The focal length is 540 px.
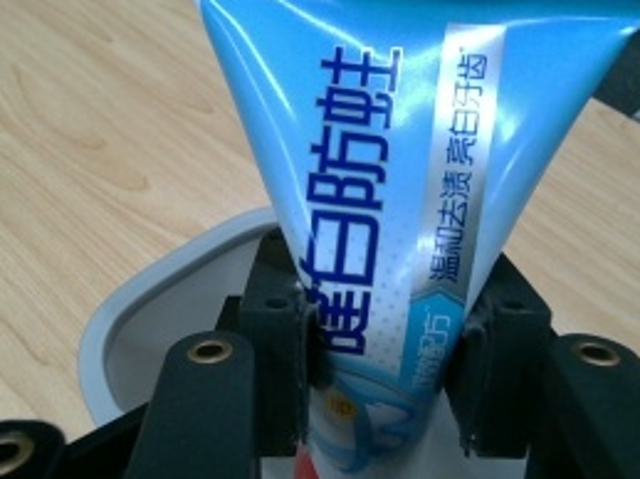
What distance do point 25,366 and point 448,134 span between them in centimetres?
23.3

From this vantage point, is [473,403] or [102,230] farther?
[102,230]

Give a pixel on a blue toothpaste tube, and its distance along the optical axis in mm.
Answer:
[399, 188], 80 mm

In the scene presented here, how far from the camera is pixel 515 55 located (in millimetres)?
77

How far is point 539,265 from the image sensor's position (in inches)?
10.70

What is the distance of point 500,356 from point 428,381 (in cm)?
1.3

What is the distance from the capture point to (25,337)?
0.813ft

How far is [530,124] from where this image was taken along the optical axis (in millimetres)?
78

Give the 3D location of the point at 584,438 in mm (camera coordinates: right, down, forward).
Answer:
(30, 22, 59)

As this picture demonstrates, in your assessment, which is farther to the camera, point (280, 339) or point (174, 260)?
point (174, 260)

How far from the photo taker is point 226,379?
0.07 meters

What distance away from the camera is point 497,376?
7.8 centimetres

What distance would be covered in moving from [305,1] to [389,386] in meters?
0.06

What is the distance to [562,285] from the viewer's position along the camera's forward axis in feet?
0.87

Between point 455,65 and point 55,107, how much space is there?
1.025 feet

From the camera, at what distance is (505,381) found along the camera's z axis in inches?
3.07

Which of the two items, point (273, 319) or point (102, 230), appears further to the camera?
point (102, 230)

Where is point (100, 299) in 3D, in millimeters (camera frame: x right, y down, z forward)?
(-105, 29, 258)
